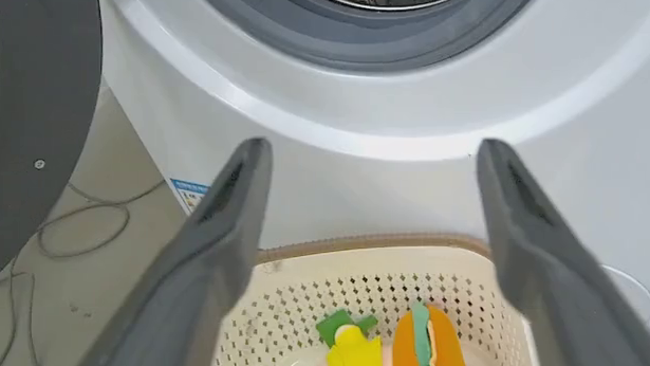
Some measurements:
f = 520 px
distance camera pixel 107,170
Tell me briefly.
About 996 mm.
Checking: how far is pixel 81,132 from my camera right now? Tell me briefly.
Approximately 460 mm.
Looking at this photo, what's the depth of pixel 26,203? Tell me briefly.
Pixel 26,203 sits about 446 mm away.
